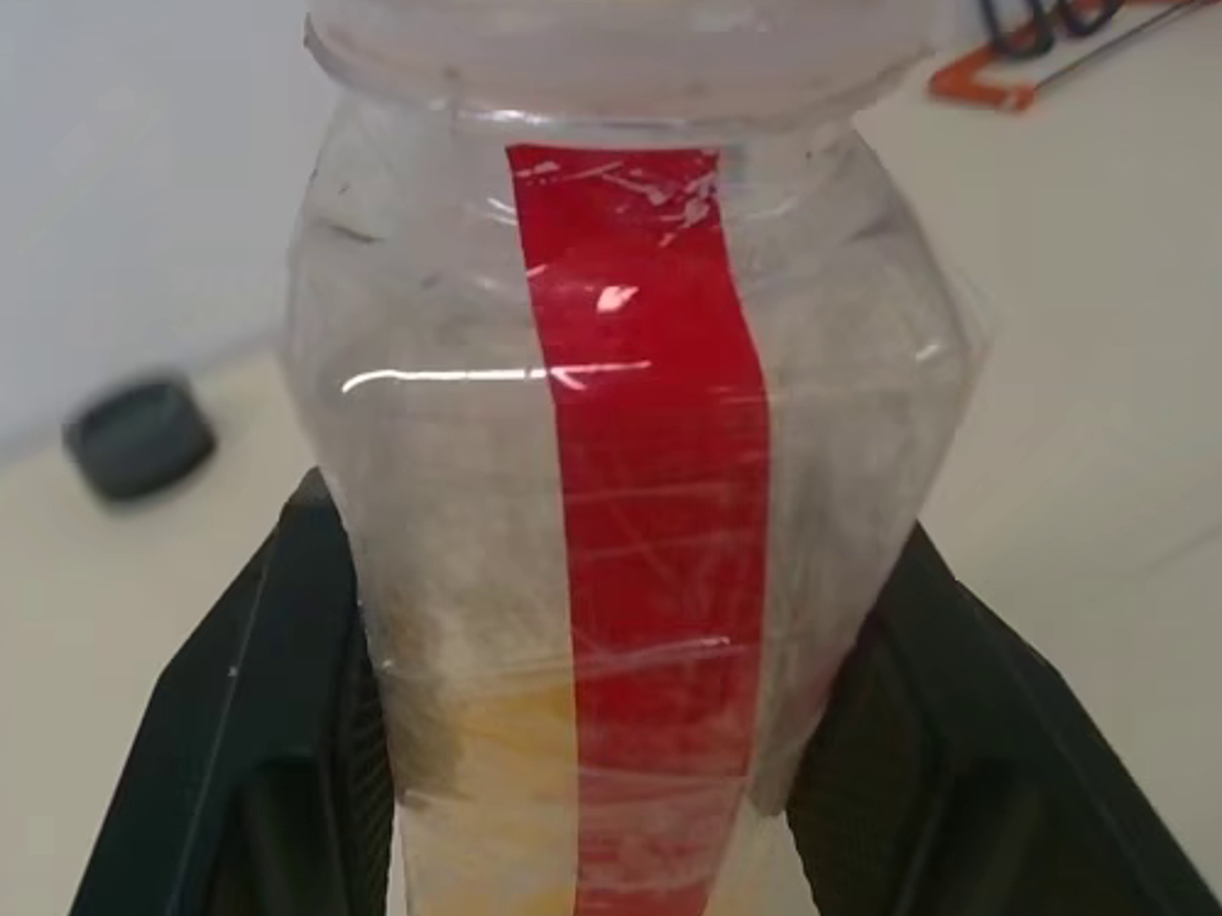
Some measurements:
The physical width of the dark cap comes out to 5.8 cm.
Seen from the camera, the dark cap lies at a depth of 42.3 cm.
